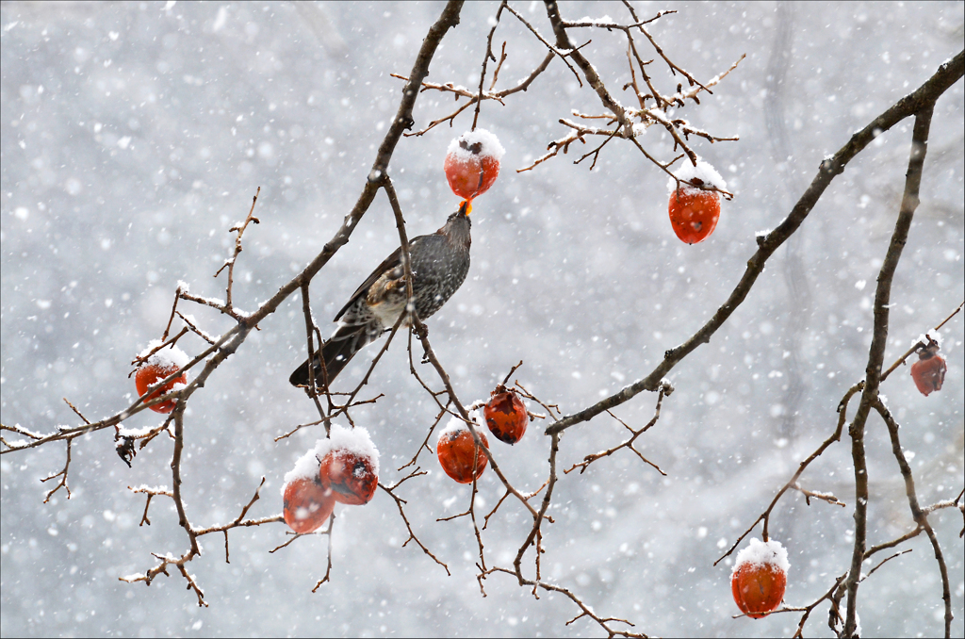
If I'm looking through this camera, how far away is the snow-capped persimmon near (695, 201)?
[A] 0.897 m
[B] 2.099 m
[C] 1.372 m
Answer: A
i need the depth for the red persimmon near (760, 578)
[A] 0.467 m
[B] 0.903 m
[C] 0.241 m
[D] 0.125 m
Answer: B
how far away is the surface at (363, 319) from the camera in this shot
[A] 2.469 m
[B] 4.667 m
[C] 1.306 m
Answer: C
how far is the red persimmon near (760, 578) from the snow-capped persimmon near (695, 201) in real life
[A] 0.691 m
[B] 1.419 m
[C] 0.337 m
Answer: C
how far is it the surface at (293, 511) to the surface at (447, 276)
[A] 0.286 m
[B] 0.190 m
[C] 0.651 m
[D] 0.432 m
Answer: D
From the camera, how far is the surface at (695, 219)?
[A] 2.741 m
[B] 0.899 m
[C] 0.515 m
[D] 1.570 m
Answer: B
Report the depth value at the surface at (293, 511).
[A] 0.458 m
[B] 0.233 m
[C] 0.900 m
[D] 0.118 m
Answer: C
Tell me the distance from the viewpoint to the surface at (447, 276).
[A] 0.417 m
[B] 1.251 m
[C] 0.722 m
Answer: B
